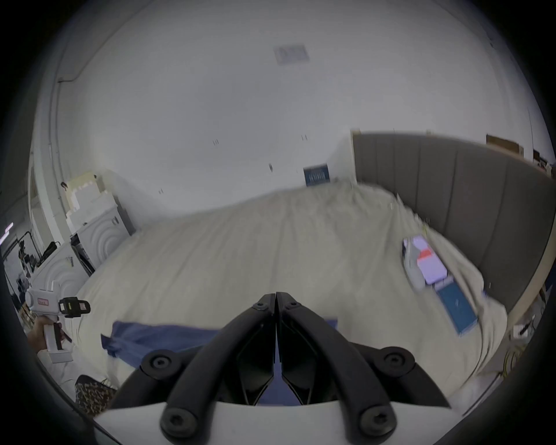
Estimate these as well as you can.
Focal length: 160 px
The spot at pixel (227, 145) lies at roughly 1052mm from the camera.
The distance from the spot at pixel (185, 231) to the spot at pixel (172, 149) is 700mm.
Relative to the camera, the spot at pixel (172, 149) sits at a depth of 1045mm.
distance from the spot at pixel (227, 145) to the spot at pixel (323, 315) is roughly 1150mm
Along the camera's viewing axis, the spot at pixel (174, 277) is 522mm out.
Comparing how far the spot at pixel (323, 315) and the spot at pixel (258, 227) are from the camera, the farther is the spot at pixel (258, 227).
